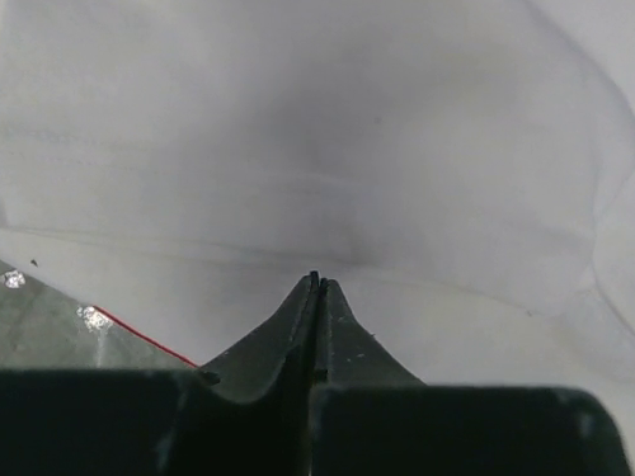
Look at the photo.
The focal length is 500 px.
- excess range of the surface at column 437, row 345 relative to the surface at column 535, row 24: 4 centimetres
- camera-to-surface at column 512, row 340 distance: 22 centimetres
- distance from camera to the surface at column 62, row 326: 17 centimetres
